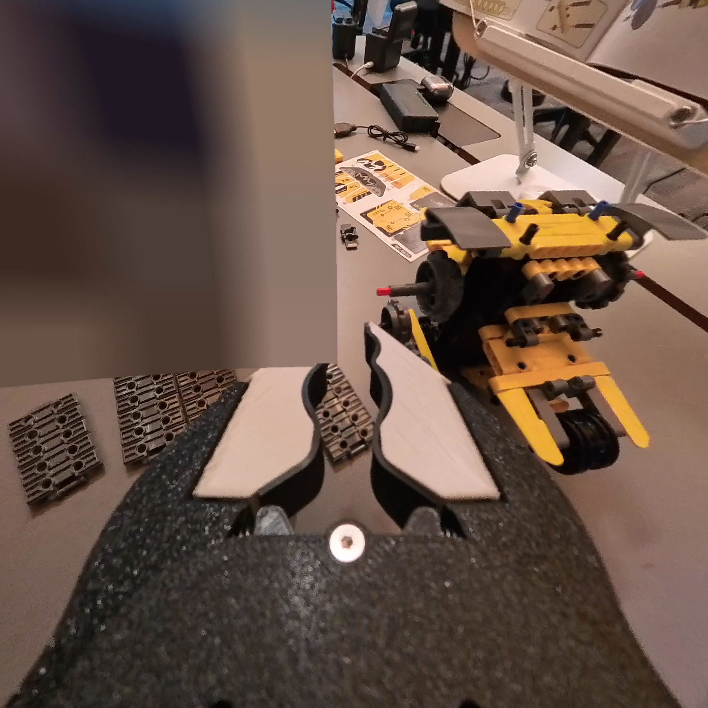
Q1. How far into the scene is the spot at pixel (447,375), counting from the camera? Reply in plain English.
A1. That's 23.9 cm.

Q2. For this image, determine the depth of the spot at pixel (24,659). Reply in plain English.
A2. The depth is 14.0 cm.

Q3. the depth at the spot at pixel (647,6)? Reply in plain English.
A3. 19.1 cm.

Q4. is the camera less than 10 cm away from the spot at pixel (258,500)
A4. yes

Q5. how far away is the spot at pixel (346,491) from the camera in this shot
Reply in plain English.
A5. Close to 18.9 cm.

